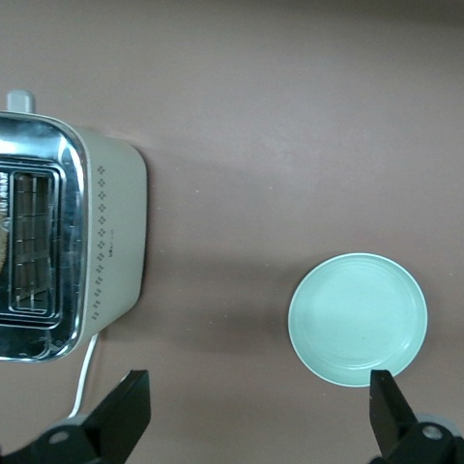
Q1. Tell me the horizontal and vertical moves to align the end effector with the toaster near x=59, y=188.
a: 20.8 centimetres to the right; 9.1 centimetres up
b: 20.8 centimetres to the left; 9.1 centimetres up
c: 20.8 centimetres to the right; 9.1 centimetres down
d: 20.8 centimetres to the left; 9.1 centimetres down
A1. b

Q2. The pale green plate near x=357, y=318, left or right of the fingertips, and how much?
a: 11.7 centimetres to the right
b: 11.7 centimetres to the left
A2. a

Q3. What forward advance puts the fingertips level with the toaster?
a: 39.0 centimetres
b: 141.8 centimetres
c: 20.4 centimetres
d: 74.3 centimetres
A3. c

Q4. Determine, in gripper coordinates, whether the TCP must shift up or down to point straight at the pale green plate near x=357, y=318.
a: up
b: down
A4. b

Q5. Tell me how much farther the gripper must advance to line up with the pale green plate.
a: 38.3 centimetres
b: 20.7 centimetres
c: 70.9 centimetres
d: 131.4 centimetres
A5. a

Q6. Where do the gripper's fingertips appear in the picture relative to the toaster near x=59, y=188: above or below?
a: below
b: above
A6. a

